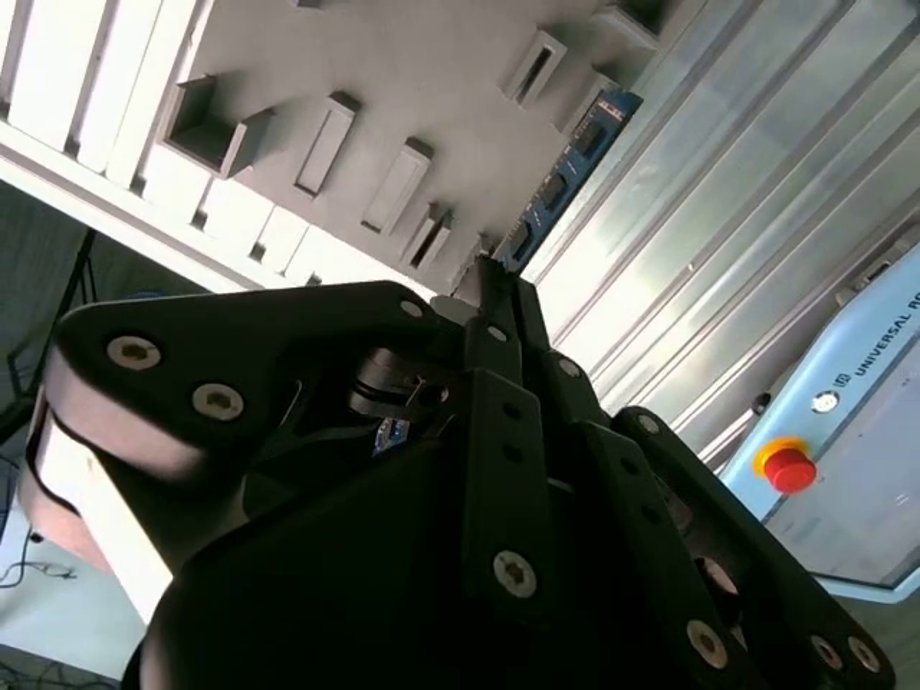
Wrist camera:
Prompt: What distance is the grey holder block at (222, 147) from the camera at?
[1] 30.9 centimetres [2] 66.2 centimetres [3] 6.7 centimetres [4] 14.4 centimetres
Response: [1]

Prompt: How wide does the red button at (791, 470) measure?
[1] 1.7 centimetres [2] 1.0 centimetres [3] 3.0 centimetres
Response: [3]

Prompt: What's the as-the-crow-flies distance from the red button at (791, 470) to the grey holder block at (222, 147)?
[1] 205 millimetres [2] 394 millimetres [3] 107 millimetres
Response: [2]

